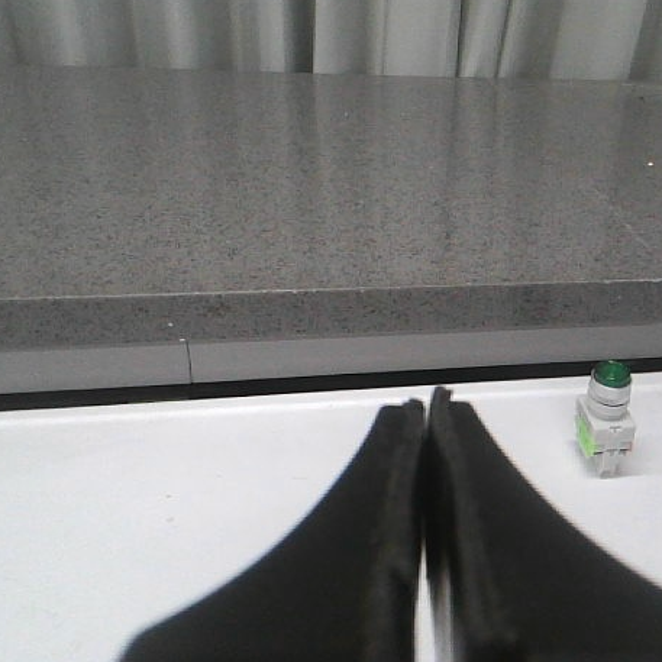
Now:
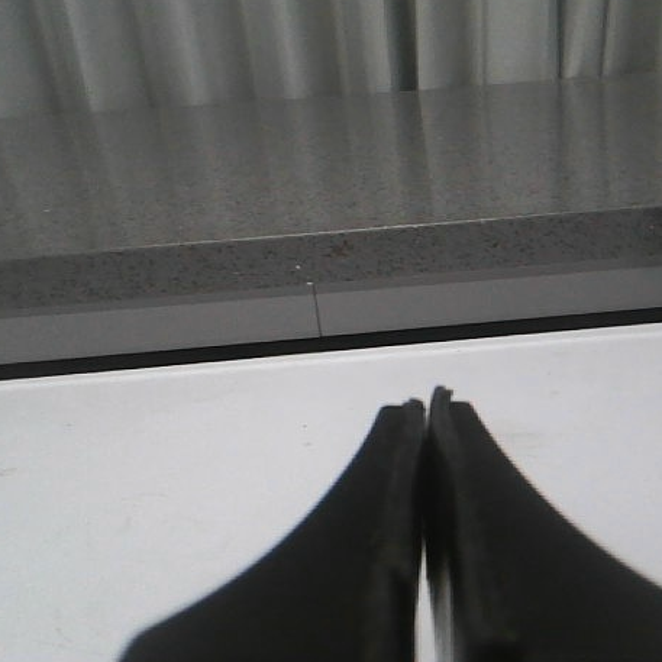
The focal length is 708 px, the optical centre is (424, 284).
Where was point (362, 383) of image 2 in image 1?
[233, 442]
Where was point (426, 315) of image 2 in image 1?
[301, 367]
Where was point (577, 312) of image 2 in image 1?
[446, 368]
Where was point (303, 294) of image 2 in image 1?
[174, 345]
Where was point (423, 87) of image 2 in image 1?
[319, 71]
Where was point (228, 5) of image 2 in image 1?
out of view
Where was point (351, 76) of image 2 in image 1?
[243, 48]
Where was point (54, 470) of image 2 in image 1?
out of view
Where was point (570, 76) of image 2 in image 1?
[467, 74]
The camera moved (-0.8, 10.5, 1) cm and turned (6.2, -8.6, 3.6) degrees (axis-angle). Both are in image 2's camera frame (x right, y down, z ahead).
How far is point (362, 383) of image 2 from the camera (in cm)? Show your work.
In image 1: (233, 442)
Lens distortion: small
With the camera's turn undone = (233, 442) rotated by (-6.2, 8.6, -3.6) degrees = (352, 528)
Shift in y = 528 - 383 = 145 px
Pixels from centre = 528 - 284 = 244 px
Depth = (focal length * move down - pixels from centre * move ahead) / shift = (708 * 10.5 - 244 * 1) / 145 = (7434 - 244) / 145 = 7190 / 145 = 49.6 cm
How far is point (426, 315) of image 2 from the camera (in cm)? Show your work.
In image 1: (301, 367)
Lens distortion: small
With the camera's turn undone = (301, 367) rotated by (-6.2, 8.6, -3.6) degrees = (415, 449)
Shift in y = 449 - 315 = 134 px
Pixels from centre = 449 - 284 = 165 px
Depth = (focal length * move down - pixels from centre * move ahead) / shift = (708 * 10.5 - 165 * 1) / 134 = (7434 - 165) / 134 = 7269 / 134 = 54.2 cm
